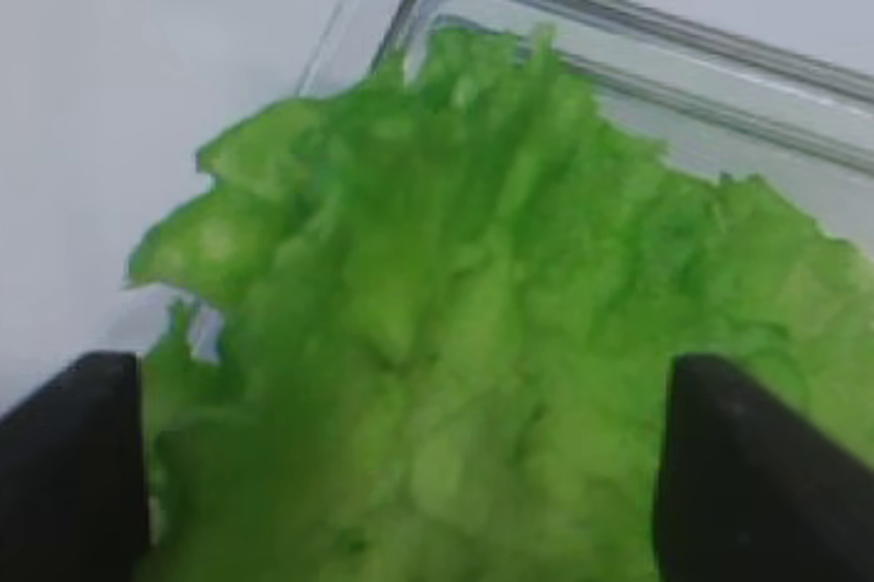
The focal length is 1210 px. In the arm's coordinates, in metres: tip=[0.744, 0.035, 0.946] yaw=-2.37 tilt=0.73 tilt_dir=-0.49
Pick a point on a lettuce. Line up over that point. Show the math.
Lettuce: pixel (498, 459)
Going straight down, the gripper lands at: (490, 480)
Offset right in the image ≈ 0.001 m
Offset up in the image ≈ 0.004 m
Image right, in the arm's axes = (cos(yaw), sin(yaw)) = (cos(-2.37), sin(-2.37)) = (-0.717, -0.697)
Image up, in the arm's axes = (-sin(yaw), cos(yaw)) = (0.697, -0.717)
Move = offset right × image right + offset up × image up = 0.001 × (-0.717, -0.697) + 0.004 × (0.697, -0.717) = (0.002, -0.004) m
Goal = tip + move = (0.744, 0.035) + (0.002, -0.004) = (0.746, 0.031) m
Distance to move = √(0.002² + (-0.004)²) = 0.004 m
Lined up to begin with (within 0.02 m)? 0.004 < 0.02, so yes
